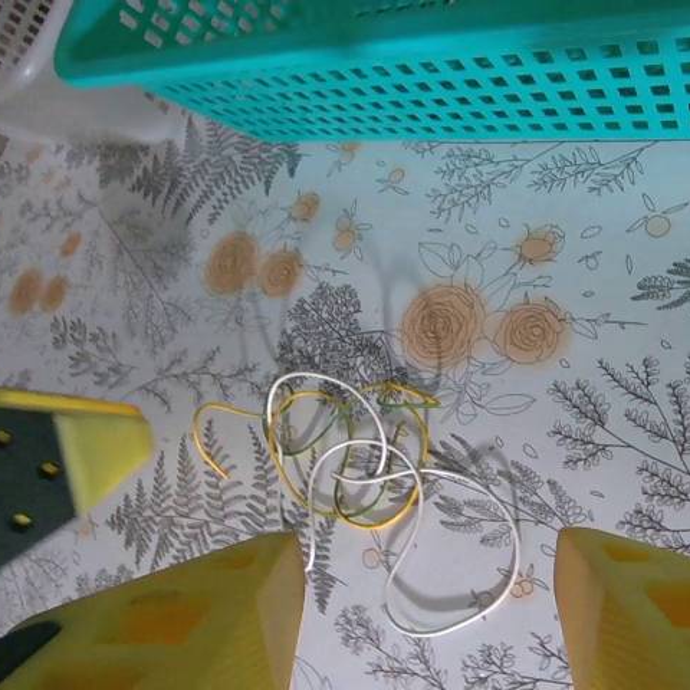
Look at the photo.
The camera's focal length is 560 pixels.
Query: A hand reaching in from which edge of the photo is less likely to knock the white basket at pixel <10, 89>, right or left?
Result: Right
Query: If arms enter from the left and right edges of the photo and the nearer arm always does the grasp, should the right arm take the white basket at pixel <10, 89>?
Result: No
